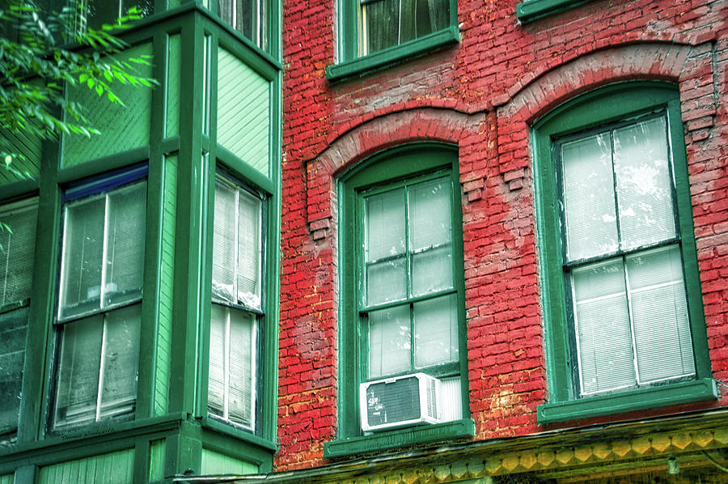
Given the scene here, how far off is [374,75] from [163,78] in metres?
1.98

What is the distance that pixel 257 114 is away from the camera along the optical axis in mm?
10570

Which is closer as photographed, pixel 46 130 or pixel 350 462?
pixel 350 462

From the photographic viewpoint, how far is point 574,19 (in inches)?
377

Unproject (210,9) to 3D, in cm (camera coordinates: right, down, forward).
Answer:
(-142, -215, 1031)

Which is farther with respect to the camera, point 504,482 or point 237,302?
point 237,302

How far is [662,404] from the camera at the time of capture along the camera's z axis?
7898 millimetres

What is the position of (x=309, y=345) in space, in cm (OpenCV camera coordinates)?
(-48, 91, 981)

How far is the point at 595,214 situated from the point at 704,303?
126cm

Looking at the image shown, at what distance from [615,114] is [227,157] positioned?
3.38 metres

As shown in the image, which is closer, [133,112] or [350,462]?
[350,462]

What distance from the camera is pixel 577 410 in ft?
27.0

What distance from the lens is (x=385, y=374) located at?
9547 millimetres

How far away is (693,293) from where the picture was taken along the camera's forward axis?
8273 millimetres

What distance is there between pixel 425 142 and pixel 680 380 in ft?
10.5

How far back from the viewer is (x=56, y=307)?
9828 millimetres

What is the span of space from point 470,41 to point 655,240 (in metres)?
2.65

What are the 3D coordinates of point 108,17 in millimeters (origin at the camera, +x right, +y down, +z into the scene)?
(-2447, -2153, 10703)

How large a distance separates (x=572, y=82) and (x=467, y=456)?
3334 millimetres

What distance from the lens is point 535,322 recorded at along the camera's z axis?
28.8 ft

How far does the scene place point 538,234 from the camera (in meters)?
9.09
